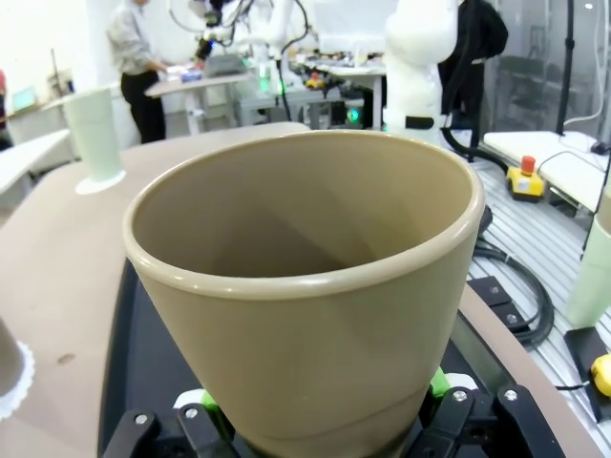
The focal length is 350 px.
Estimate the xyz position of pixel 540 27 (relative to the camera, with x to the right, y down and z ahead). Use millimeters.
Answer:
(2013, -1776, 2080)

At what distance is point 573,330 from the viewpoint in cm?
37.4

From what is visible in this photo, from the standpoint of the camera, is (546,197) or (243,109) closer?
(546,197)

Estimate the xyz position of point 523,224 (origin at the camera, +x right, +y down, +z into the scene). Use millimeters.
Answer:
(449, -21, 618)

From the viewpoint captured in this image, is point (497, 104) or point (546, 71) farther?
point (497, 104)

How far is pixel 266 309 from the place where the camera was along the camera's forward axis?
54 mm

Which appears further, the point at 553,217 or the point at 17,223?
the point at 553,217

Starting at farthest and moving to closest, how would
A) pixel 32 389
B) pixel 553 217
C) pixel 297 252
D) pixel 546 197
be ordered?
pixel 546 197 → pixel 553 217 → pixel 32 389 → pixel 297 252

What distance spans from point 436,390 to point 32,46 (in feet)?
15.900

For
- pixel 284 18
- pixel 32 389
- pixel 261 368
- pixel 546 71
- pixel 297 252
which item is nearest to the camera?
pixel 261 368

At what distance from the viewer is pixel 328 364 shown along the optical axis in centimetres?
6.2

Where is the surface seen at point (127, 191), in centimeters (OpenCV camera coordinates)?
(-27.8, -6.8, 49.3)

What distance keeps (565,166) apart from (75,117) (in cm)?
106.7

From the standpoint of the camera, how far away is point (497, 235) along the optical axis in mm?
596

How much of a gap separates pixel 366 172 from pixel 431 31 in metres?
0.511

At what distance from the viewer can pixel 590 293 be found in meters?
0.358

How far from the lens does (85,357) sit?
0.756 ft

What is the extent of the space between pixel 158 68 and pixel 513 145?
1.993 meters

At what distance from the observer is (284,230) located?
12.6 cm

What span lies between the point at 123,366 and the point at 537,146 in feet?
3.483

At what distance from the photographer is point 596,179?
0.637 meters

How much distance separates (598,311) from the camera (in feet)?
1.181

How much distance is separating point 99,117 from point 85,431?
1.618 ft
